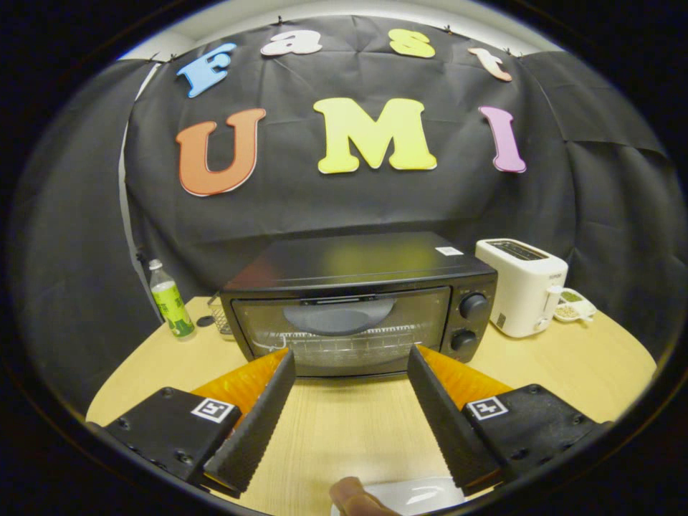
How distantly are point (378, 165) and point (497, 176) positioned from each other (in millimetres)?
405

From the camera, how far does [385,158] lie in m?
0.603

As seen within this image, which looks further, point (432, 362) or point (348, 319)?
point (348, 319)

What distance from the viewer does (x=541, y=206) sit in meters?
0.642

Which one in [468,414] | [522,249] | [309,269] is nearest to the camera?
[468,414]

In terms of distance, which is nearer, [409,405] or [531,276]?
[409,405]

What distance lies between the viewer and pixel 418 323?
0.258 meters

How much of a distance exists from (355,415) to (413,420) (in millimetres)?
79

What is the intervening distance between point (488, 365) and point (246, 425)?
0.385 metres

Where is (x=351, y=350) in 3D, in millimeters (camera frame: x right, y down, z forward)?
(9, 134, 274)

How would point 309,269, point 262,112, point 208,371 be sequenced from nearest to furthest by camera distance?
1. point 309,269
2. point 208,371
3. point 262,112

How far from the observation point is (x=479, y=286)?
0.239m

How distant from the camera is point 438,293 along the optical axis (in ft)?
0.799

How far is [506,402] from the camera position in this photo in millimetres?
56

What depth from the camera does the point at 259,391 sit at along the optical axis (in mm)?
90

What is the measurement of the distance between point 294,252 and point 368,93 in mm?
650

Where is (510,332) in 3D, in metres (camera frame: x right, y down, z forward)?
(0.312, 0.156, 0.337)

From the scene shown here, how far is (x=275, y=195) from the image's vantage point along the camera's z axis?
603 millimetres

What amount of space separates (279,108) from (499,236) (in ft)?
2.793

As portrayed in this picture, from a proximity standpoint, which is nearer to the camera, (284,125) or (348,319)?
(348,319)

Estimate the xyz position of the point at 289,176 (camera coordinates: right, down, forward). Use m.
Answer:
(-0.151, -0.256, 0.597)

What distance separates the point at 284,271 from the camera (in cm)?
28.5

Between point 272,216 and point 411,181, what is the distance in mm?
399
